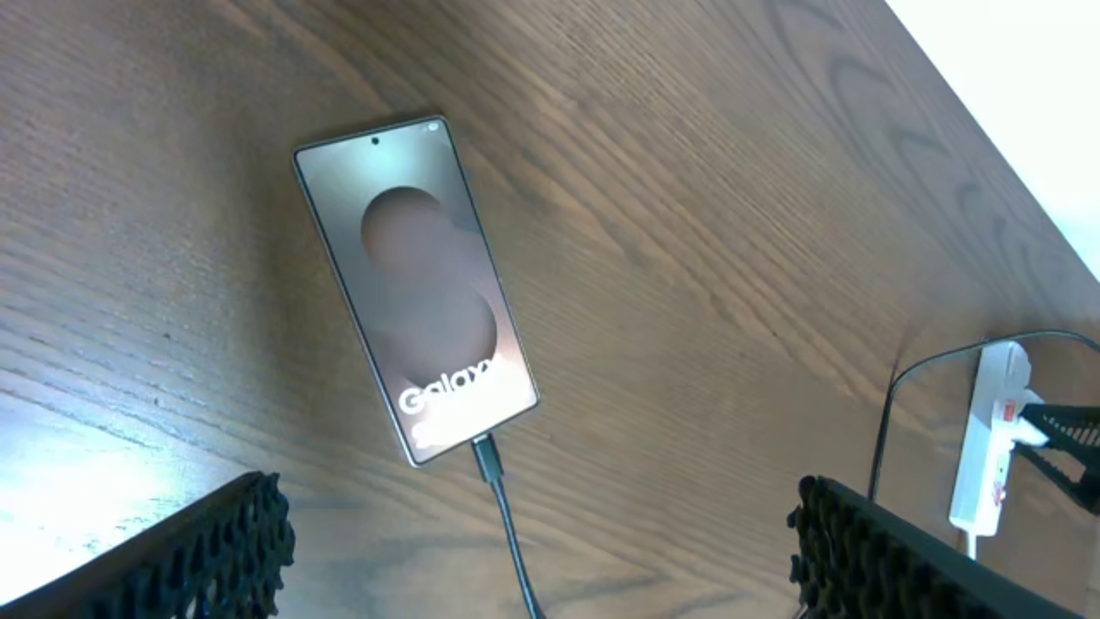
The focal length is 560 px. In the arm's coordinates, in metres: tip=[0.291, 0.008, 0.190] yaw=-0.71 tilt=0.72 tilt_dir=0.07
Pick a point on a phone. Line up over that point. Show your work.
Phone: pixel (384, 179)
Going straight down, the gripper lands at: (329, 388)
Error right in the image ~ 0.021 m
Error up in the image ~ 0.100 m
Image right, in the arm's axes = (cos(yaw), sin(yaw)) = (cos(-0.71), sin(-0.71)) = (0.758, -0.652)
Image up, in the arm's axes = (-sin(yaw), cos(yaw)) = (0.652, 0.758)
Move = error right * image right + error up * image up = 0.021 * (0.758, -0.652) + 0.100 * (0.652, 0.758) = (0.081, 0.062) m
Target = tip + move = (0.291, 0.008) + (0.081, 0.062) = (0.372, 0.070) m
Distance to move = sqrt(0.081**2 + 0.062**2) = 0.102 m
Lined up before the move (within 0.02 m)? 0.102 >= 0.02, so no
